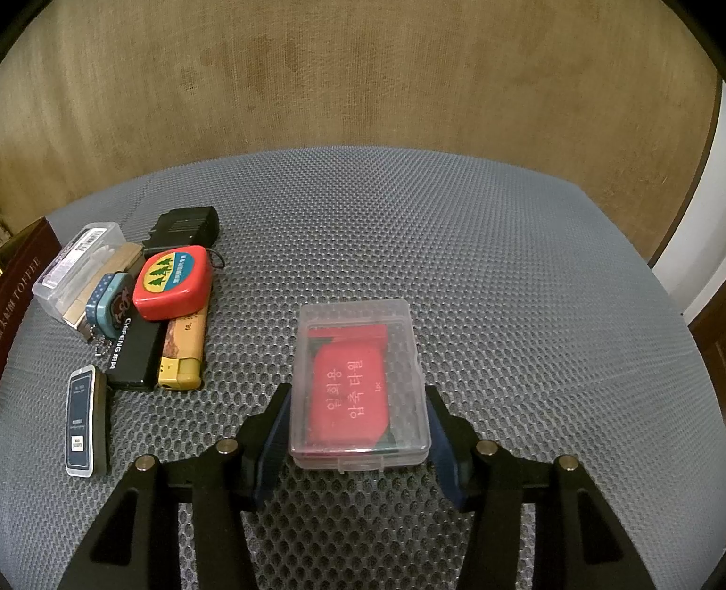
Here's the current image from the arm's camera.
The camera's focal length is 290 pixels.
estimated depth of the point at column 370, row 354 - 12 cm
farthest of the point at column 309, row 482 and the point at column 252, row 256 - the point at column 252, row 256
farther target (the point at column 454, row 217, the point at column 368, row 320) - the point at column 454, row 217
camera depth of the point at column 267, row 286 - 16 cm
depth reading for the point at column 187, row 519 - 8 cm
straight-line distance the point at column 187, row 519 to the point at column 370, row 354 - 12 cm
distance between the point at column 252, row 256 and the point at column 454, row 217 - 16 cm
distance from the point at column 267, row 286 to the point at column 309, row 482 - 11 cm
